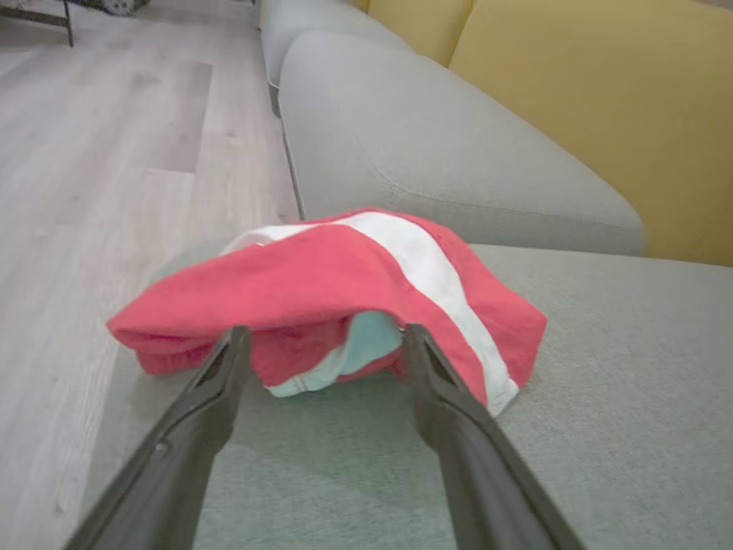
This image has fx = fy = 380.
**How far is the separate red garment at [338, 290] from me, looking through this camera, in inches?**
6.6

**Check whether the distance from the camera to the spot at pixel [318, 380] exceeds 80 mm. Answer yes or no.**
yes

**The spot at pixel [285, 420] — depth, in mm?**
220

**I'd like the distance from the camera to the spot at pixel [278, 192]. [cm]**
113.1

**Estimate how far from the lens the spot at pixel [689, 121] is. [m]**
0.717

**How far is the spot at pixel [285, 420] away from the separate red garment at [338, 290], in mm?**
101

